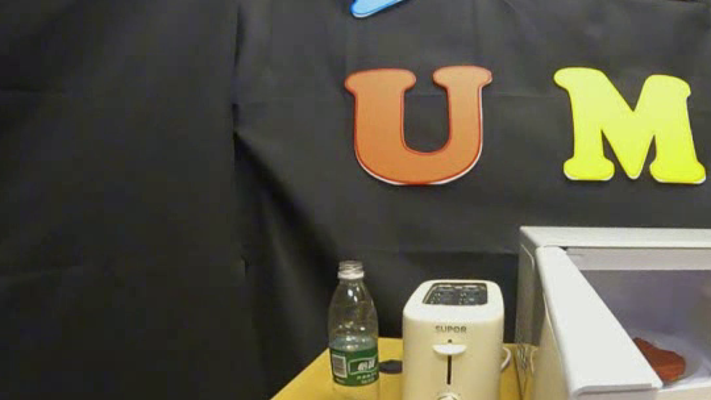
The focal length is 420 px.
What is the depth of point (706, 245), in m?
0.378
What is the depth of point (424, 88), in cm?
80.9
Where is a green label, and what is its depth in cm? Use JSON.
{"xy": [354, 369], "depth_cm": 47.1}
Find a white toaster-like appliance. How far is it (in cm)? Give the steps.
Location: (454, 309)
Edges: (402, 349), (504, 351)
Span in the image = sqrt((504 - 402)**2 + (351 - 349)**2) = 102 px
Actual span ~ 11.7 cm
Distance from the camera = focal length * actual span / span in the image = 420 * 11.7 / 102 = 48.2 cm
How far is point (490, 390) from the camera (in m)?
0.468
